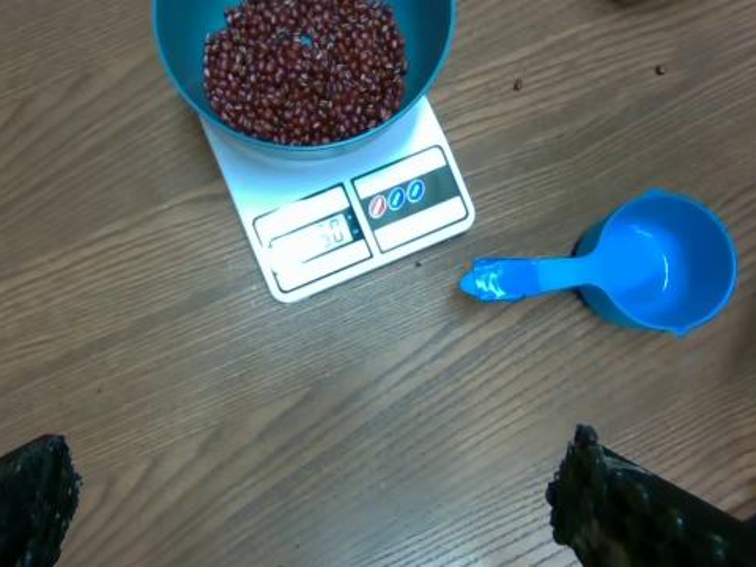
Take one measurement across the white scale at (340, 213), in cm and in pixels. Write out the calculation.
Physical size ≈ 15.2 cm
Opposite edges: (240, 214), (443, 132)
Size in the image = √((443 − 240)² + (214 − 132)²) = 219 px
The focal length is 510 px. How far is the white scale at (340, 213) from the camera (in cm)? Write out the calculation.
Depth = focal length × physical size ÷ size in the image = 510 × 15.2 ÷ 219 = 35.4 cm
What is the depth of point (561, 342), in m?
0.361
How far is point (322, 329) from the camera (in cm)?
36.2
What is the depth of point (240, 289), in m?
0.365
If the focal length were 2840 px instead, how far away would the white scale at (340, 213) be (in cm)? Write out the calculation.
Depth = focal length × physical size ÷ size in the image = 2840 × 15.2 ÷ 219 = 197.1 cm
